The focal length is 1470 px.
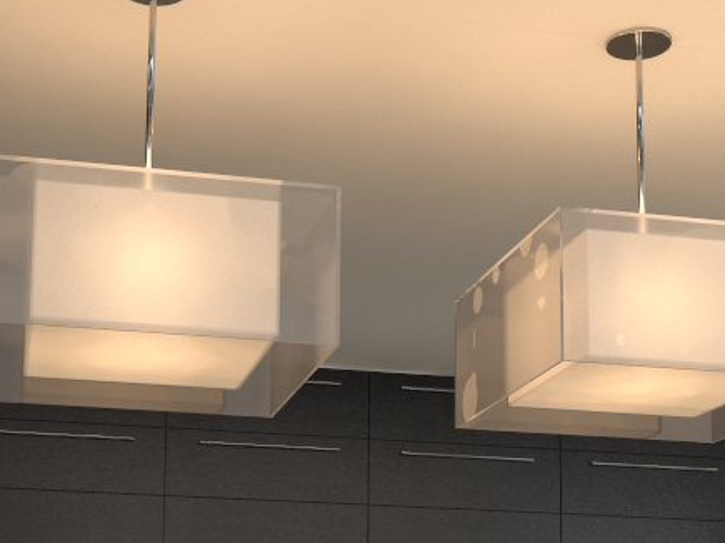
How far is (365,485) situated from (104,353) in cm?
278

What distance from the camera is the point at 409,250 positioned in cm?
401

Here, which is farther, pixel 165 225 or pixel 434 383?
pixel 434 383

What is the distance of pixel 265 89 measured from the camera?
3.06m

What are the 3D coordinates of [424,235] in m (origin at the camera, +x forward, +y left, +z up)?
(3.90, -0.16, 0.09)

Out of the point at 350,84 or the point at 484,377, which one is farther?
the point at 350,84

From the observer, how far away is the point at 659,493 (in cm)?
538

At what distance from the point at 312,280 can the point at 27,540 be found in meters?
2.83

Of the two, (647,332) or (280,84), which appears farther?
(280,84)

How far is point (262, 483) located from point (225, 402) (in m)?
2.33

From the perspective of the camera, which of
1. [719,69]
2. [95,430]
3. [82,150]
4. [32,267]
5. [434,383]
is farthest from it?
[434,383]

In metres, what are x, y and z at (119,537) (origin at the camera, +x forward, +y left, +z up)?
(4.85, 0.82, -0.88)

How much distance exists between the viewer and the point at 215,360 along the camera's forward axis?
2.47 meters

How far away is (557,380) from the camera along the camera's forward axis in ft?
8.52

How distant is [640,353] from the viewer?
93.8 inches

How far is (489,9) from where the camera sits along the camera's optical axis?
9.02ft

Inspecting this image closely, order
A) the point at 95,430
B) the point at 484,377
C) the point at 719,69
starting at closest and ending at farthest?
the point at 484,377 → the point at 719,69 → the point at 95,430

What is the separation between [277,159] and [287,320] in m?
1.20

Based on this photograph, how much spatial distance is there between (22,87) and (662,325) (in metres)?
1.41

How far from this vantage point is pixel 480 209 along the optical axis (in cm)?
371

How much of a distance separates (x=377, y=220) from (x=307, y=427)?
150 centimetres

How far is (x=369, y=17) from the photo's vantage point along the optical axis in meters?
2.78

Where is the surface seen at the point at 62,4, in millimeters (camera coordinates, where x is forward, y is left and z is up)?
(2722, 536, 469)
